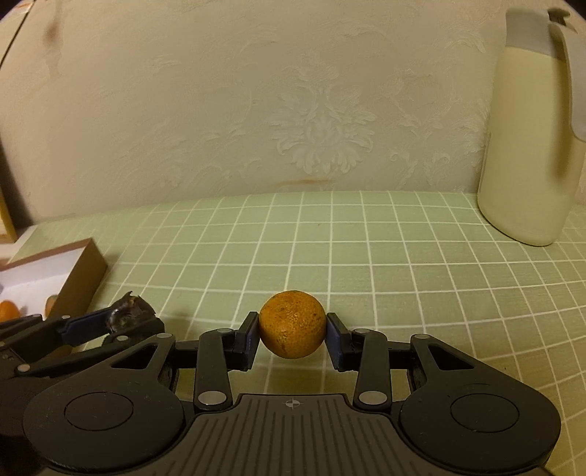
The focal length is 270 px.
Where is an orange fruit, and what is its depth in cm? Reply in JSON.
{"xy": [292, 319], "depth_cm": 12.4}
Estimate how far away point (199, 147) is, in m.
0.36
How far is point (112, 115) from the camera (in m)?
0.33
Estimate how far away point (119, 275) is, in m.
0.28
